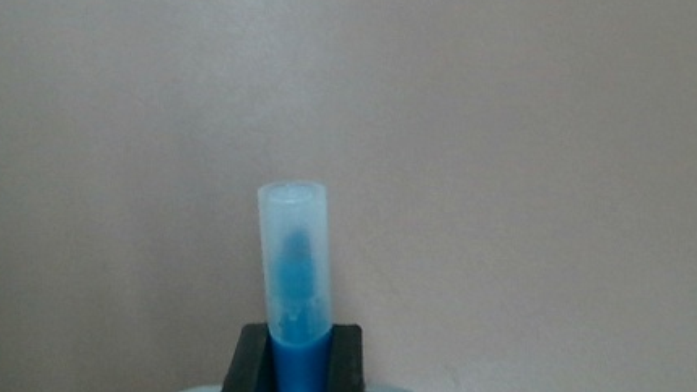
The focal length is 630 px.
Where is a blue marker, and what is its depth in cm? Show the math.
Location: (294, 208)
Edge pixels: (275, 353), (328, 351)
Span in pixels = sqrt((328 - 275)^2 + (353 - 351)^2) = 53 px
Physical span: about 1.2 cm
Distance from the camera = focal length * physical span / span in pixels = 630 * 1.2 / 53 = 14.3 cm
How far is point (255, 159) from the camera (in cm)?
34.0
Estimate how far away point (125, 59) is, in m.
0.373
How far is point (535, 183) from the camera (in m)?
0.327
